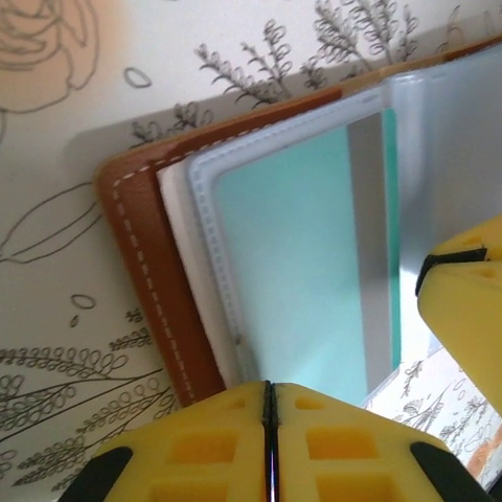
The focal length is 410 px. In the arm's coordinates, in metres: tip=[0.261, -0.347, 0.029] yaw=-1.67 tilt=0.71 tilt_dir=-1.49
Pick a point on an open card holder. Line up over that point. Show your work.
Open card holder: pixel (138, 272)
Spot straight below the gripper: (235, 373)
Offset right in the picture ≈ -0.024 m
Offset up in the picture ≈ 0.035 m
Picture right, in the arm's axes = (cos(yaw), sin(yaw)) = (cos(-1.67), sin(-1.67)) = (-0.099, -0.995)
Picture up, in the arm's axes = (-sin(yaw), cos(yaw)) = (0.995, -0.099)
Move = offset right × picture right + offset up × picture up = -0.024 × (-0.099, -0.995) + 0.035 × (0.995, -0.099) = (0.037, 0.020) m
Target = tip + move = (0.261, -0.347) + (0.037, 0.020) = (0.298, -0.327) m
Length of the move = √(0.037² + 0.020²) = 0.042 m
Lined up to begin with (within 0.02 m)? 0.042 ≥ 0.02, so no
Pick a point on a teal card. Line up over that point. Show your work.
Teal card: pixel (292, 263)
Spot straight below the gripper: (235, 373)
Offset right in the picture ≈ 0.009 m
Offset up in the picture ≈ 0.030 m
Picture right, in the arm's axes = (cos(yaw), sin(yaw)) = (cos(-1.67), sin(-1.67)) = (-0.099, -0.995)
Picture up, in the arm's axes = (-sin(yaw), cos(yaw)) = (0.995, -0.099)
Move = offset right × picture right + offset up × picture up = 0.009 × (-0.099, -0.995) + 0.030 × (0.995, -0.099) = (0.029, -0.012) m
Target = tip + move = (0.261, -0.347) + (0.029, -0.012) = (0.290, -0.359) m
Length of the move = √(0.029² + (-0.012)²) = 0.031 m
Lined up to begin with (within 0.02 m)? 0.031 ≥ 0.02, so no
